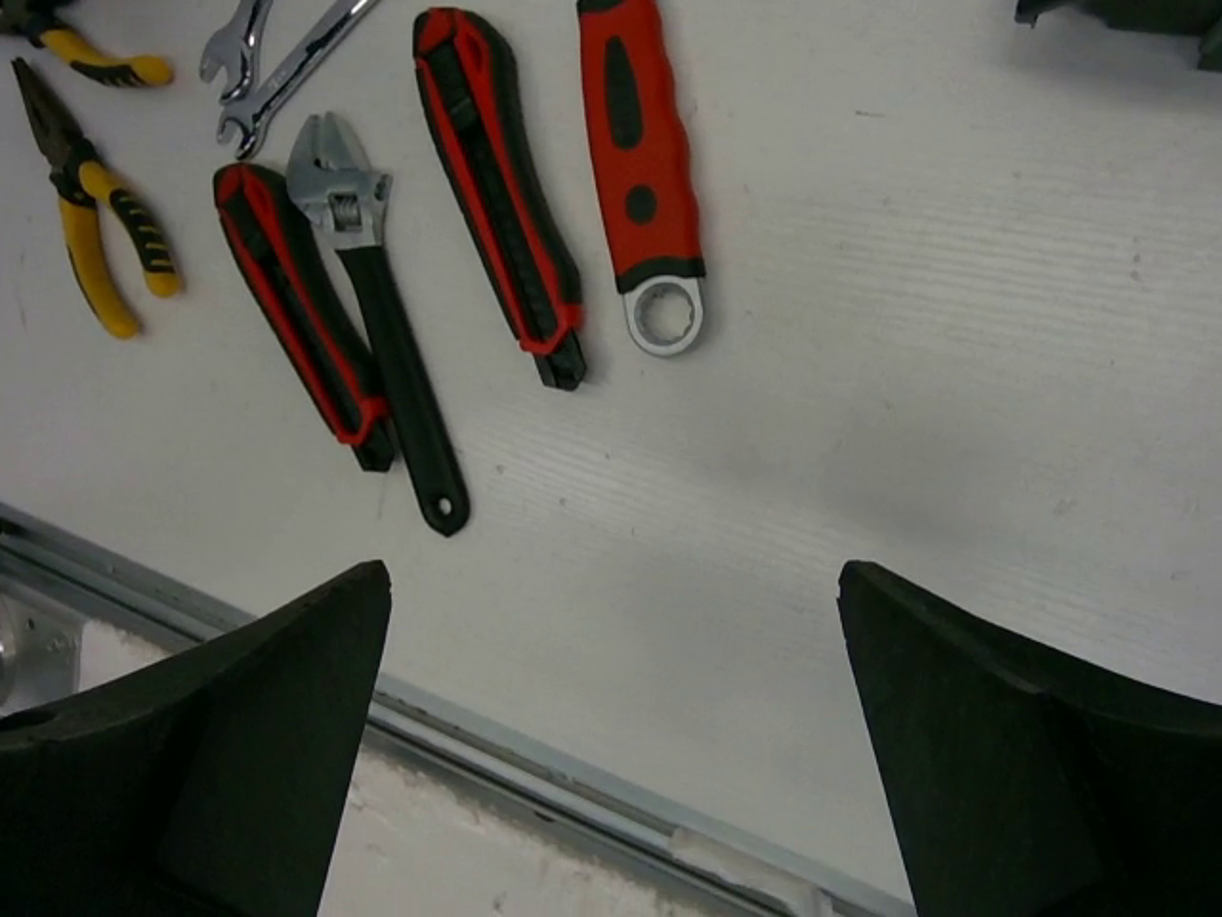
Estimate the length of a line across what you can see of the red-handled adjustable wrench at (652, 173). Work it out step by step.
Real size ≈ 3.5 cm
Opposite edges: (596, 183), (691, 167)
Size in pixels = √((691 − 596)² + (183 − 167)²) = 96 px
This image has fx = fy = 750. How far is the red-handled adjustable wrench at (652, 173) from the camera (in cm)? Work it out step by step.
Depth = focal length × real size ÷ size in pixels = 750 × 3.5 ÷ 96 = 27.3 cm
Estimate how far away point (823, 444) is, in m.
0.269
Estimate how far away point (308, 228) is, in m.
0.335
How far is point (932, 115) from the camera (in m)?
0.244
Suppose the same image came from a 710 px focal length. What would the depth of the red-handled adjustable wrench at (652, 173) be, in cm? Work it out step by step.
Depth = focal length × real size ÷ size in pixels = 710 × 3.5 ÷ 96 = 25.9 cm
